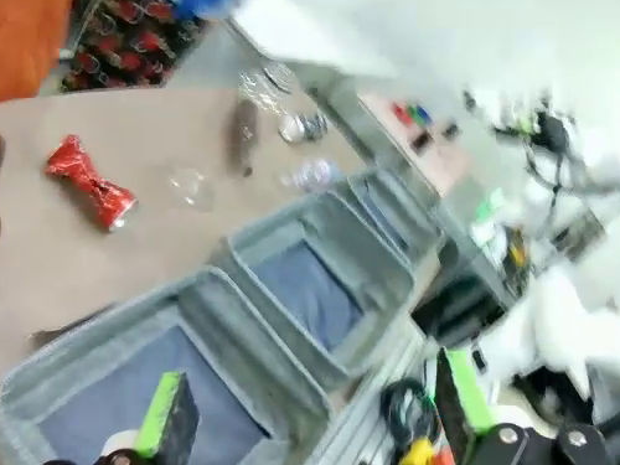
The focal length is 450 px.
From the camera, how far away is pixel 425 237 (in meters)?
1.032

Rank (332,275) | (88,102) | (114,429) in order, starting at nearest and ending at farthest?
(114,429) < (88,102) < (332,275)

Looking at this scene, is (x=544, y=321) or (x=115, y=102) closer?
(x=115, y=102)

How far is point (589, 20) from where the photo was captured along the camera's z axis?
8.495 ft

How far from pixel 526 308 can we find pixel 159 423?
95.1 cm

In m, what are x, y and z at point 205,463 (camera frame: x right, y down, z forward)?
(-0.105, 0.232, 0.404)

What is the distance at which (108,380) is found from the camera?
38.6 cm

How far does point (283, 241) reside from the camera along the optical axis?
0.698 meters

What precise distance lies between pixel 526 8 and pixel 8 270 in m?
3.565

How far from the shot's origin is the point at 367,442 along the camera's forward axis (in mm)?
766

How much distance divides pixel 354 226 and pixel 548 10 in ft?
10.219

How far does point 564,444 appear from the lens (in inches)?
3.29

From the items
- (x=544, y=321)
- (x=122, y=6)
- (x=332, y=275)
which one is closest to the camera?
(x=332, y=275)

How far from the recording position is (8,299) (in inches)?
14.21

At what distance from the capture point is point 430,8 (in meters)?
3.187

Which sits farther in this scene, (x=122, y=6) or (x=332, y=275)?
(x=122, y=6)

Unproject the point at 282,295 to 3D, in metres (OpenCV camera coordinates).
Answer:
(-0.040, 0.090, 0.634)

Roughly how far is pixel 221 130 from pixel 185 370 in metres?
0.478

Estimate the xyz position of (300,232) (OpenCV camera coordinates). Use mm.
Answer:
(-15, 0, 743)

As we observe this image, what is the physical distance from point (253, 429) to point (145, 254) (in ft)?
0.795

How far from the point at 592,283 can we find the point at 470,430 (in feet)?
12.110

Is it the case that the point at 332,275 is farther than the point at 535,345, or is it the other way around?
the point at 535,345

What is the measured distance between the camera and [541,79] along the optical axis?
115.37 inches
